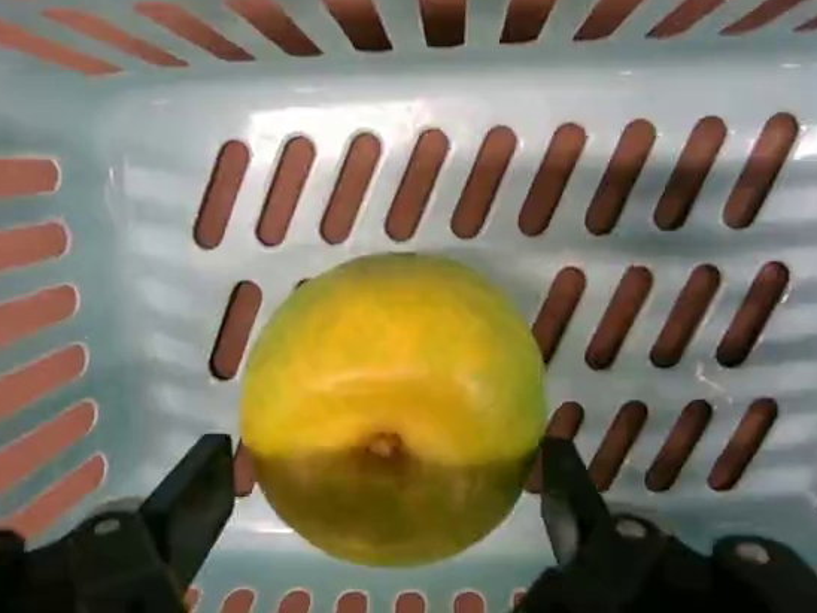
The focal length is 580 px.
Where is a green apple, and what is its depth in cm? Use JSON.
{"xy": [389, 397], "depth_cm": 12.5}
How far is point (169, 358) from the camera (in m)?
0.204
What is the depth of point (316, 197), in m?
0.191
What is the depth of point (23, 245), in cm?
16.1
